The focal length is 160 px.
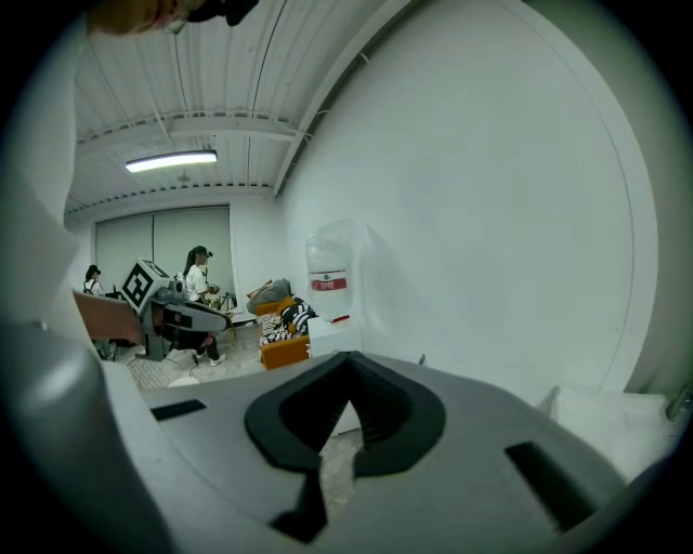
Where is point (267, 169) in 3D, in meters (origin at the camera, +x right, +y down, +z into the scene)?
(-1.411, -1.839, 2.473)

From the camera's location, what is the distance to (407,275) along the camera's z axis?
0.761 m

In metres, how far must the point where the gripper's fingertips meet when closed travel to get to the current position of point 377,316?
0.921

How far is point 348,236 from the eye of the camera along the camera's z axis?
894 mm

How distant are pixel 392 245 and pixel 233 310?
3447 mm

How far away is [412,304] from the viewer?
75.4 centimetres

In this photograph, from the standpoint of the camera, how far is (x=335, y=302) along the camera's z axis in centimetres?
88.8

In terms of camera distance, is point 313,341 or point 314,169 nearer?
point 313,341

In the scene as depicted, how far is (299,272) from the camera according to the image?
2369mm

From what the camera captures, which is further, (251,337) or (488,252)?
(251,337)

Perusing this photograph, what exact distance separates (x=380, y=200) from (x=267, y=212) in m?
3.128

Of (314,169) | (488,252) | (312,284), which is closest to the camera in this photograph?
(488,252)

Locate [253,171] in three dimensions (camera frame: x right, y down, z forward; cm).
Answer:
(-167.9, -182.1, 244.6)

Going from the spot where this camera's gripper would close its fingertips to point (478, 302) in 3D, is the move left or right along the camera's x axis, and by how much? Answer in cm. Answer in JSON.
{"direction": "right", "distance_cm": 47.1}

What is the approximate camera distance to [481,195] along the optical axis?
0.436m

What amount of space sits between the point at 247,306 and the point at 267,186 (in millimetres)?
2518

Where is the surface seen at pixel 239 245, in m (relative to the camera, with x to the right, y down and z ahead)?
(-2.161, -0.560, 2.939)

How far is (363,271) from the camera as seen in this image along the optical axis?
1055 millimetres

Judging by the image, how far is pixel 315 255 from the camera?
2.864 ft

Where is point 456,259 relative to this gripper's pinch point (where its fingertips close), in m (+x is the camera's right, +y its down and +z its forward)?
(0.414, -0.105, 0.445)

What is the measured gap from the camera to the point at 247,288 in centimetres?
301.8

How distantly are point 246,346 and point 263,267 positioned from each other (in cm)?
159.2

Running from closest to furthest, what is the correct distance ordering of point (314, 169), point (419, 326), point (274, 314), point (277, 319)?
point (419, 326)
point (314, 169)
point (277, 319)
point (274, 314)

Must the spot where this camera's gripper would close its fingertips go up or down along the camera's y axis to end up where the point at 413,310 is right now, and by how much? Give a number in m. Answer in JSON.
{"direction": "down", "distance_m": 0.125}

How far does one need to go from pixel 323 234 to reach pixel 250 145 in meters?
2.179

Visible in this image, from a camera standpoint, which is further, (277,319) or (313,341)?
(277,319)

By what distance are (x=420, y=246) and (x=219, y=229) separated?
3696 millimetres
